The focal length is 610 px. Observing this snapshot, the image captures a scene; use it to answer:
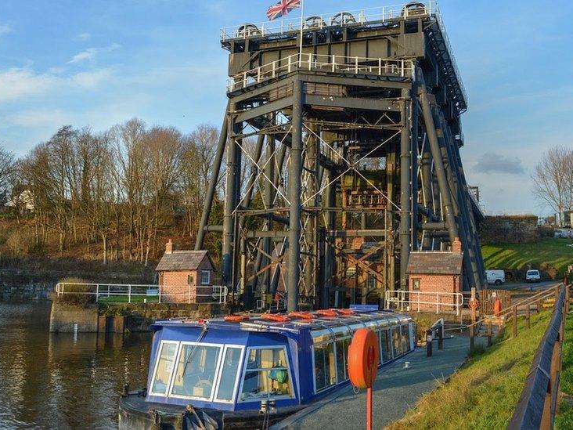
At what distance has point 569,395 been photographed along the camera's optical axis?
30.1 feet

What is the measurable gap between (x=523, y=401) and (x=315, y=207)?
97.5 feet

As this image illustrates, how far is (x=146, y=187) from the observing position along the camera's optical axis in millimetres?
70030

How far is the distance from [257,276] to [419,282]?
1014 cm

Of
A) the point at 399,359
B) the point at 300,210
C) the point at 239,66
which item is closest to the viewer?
the point at 399,359

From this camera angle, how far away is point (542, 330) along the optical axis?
16.6 metres

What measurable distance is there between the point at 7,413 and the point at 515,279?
5560 centimetres

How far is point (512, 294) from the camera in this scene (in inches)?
1575

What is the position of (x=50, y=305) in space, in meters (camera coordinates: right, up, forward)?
(-20.78, -7.94, 54.99)

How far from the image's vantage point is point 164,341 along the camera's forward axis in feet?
43.0

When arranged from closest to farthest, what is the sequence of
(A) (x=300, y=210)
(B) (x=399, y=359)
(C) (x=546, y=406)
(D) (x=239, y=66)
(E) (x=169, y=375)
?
1. (C) (x=546, y=406)
2. (E) (x=169, y=375)
3. (B) (x=399, y=359)
4. (A) (x=300, y=210)
5. (D) (x=239, y=66)

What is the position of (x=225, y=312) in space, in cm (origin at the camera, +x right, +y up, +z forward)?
(-325, -520, 3271)

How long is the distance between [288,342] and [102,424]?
6348 mm

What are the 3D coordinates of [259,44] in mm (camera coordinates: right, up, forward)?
(-1645, 10470, 37674)

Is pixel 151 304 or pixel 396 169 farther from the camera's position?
pixel 396 169

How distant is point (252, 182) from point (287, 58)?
739 centimetres

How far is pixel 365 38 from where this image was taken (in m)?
35.1

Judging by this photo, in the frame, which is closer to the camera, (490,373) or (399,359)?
(490,373)

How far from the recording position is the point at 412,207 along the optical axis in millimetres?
31952

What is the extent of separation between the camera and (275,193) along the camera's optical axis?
39103 mm

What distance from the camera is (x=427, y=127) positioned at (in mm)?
33033

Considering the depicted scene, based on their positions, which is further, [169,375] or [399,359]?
[399,359]

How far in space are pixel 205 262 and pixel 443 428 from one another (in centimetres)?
2634
